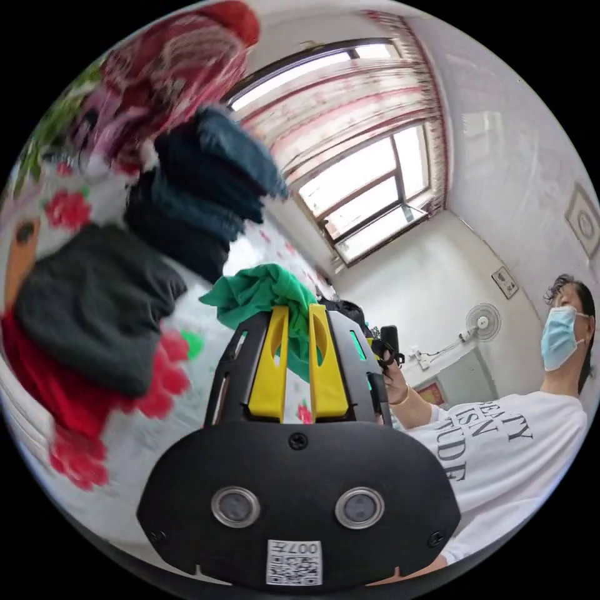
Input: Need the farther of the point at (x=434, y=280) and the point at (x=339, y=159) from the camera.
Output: point at (x=434, y=280)
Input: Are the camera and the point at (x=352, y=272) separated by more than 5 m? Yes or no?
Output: no
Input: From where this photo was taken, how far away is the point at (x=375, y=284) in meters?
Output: 2.44
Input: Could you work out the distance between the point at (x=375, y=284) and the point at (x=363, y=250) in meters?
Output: 0.53
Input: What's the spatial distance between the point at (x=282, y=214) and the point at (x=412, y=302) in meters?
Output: 2.00
